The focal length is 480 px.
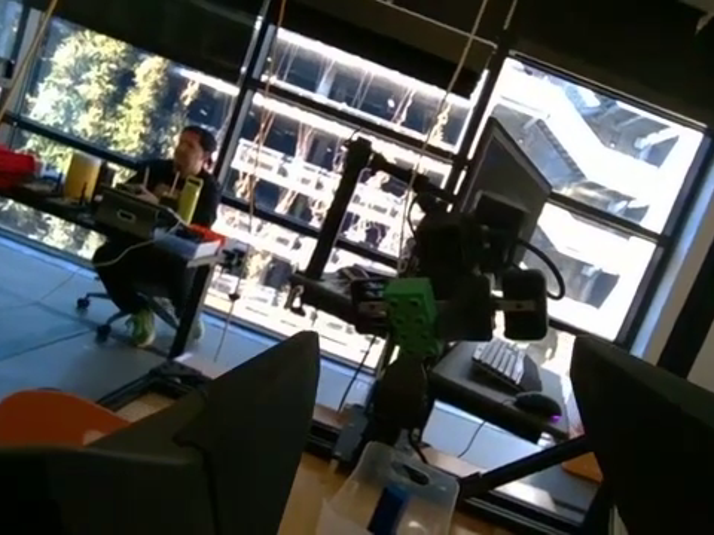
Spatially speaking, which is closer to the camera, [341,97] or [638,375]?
[638,375]

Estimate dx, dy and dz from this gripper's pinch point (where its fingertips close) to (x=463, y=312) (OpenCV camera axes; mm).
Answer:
(79, 22, 333)

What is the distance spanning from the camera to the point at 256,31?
349.5 centimetres

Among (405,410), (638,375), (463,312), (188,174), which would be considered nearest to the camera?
(638,375)

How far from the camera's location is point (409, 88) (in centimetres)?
347.1

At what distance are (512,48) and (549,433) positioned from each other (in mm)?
3017

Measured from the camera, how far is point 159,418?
69mm

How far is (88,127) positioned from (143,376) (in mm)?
3554

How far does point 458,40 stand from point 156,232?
96.57 inches

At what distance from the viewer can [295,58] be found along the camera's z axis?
355.8 centimetres

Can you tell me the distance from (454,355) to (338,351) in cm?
220.4

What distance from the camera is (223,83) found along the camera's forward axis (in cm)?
356.8

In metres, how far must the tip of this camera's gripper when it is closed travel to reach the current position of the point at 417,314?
0.343

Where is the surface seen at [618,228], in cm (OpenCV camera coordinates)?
(197.2, -29.9, 344.8)

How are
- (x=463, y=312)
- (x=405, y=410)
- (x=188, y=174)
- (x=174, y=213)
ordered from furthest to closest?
1. (x=188, y=174)
2. (x=174, y=213)
3. (x=405, y=410)
4. (x=463, y=312)

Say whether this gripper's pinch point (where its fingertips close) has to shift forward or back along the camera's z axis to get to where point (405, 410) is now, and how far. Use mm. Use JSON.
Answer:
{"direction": "forward", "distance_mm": 626}

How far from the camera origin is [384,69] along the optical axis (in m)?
3.477

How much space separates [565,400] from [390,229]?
2.212m

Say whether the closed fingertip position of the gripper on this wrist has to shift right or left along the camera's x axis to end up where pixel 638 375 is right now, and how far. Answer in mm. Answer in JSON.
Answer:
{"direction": "right", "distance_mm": 27}

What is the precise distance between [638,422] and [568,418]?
4.156ft

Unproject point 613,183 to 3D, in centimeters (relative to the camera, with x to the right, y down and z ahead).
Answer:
(191.7, -62.9, 341.6)

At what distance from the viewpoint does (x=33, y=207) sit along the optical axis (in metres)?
2.205

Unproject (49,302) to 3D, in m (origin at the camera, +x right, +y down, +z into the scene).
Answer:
(-1.968, 0.226, 3.280)

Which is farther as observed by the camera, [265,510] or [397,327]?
[397,327]

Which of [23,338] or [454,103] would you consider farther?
[454,103]

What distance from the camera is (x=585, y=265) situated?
11.536 ft

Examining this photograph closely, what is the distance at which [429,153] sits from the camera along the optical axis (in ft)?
11.445
